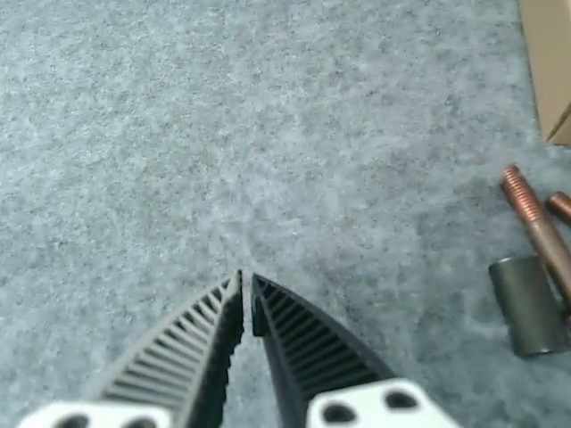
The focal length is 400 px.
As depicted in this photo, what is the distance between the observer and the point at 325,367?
0.285ft

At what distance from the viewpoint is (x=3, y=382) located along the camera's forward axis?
0.582 ft

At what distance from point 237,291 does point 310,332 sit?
29 mm

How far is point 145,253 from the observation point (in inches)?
7.47

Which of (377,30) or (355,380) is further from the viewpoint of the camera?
(377,30)

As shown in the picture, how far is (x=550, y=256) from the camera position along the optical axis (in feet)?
0.49

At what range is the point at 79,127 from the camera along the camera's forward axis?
0.22 m

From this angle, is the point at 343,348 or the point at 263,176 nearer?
the point at 343,348

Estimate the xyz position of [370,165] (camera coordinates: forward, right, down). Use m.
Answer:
(0.184, 0.039, -0.024)

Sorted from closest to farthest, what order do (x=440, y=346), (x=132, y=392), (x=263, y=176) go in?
(x=132, y=392) < (x=440, y=346) < (x=263, y=176)

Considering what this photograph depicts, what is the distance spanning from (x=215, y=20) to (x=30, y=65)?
0.12 meters

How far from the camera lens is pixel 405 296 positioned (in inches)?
6.39

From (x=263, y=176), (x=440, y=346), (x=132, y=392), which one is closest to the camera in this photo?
(x=132, y=392)

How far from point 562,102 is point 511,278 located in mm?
76

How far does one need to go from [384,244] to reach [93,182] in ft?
0.49

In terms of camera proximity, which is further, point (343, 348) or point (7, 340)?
point (7, 340)

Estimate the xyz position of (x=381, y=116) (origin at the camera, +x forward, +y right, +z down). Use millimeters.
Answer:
(191, 45, -48)

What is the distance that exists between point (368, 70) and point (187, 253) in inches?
4.92

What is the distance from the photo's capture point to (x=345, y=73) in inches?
7.96

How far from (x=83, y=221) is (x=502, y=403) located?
0.20 meters

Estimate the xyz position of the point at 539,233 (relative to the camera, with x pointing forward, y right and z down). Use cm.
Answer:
(15.3, 9.6, 0.6)

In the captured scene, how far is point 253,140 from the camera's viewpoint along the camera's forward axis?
19.9 cm

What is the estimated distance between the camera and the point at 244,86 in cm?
21.1
